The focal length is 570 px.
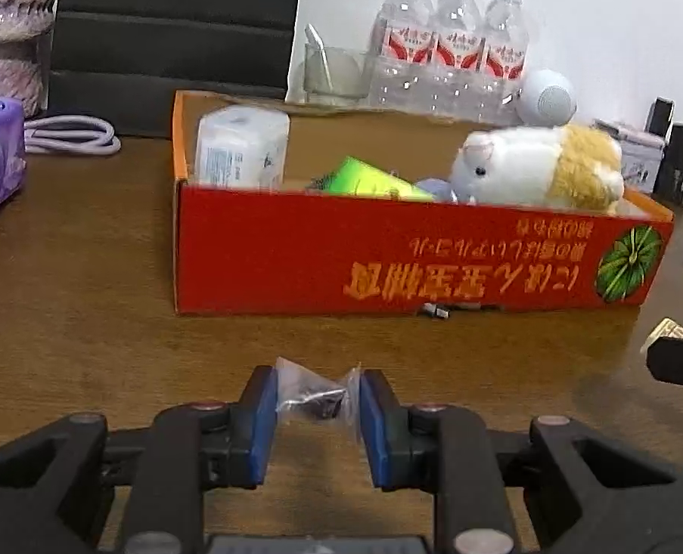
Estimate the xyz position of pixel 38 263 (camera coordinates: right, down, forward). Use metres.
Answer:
(-0.176, -0.006, 0.295)

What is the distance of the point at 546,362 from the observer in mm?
295

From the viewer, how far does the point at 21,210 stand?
0.35 metres

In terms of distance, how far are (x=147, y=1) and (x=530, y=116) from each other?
481 millimetres

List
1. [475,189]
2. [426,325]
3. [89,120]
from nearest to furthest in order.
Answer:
1. [426,325]
2. [475,189]
3. [89,120]

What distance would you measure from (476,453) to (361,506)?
0.396 ft

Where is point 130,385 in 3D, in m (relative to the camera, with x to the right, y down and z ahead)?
(-0.089, 0.047, 0.226)

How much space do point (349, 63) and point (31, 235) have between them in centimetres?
45.7

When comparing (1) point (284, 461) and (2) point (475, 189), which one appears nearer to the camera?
(1) point (284, 461)

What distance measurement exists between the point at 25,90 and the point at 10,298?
1.312 ft

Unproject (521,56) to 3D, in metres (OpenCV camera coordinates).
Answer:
(0.227, -0.272, 0.642)

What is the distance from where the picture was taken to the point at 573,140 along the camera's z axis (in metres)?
0.34

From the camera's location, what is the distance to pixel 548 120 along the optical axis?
0.68 meters

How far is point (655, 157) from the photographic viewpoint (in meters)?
0.71

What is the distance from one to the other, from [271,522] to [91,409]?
88 millimetres

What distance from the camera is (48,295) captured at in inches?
10.67

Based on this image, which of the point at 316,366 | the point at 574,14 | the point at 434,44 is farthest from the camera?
the point at 574,14

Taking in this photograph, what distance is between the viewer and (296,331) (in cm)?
28.4

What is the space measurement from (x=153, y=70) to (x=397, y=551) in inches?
22.17

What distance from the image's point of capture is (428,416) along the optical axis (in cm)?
10.3

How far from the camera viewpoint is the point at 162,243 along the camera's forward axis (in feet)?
1.13

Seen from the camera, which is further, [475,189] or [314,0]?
[314,0]
